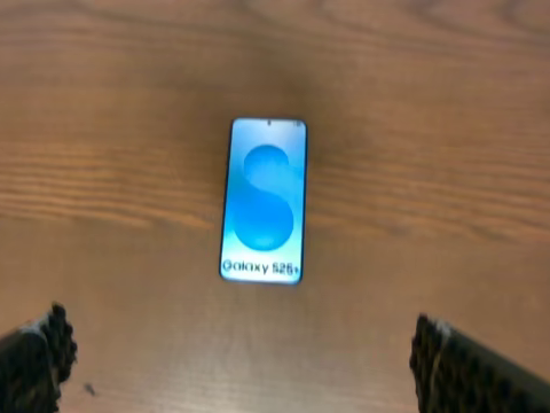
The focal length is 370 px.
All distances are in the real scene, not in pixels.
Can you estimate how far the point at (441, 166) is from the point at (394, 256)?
roughly 9.9 cm

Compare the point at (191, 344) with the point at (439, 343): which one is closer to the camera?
Should be the point at (439, 343).

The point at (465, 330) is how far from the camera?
The depth is 33.9 cm.

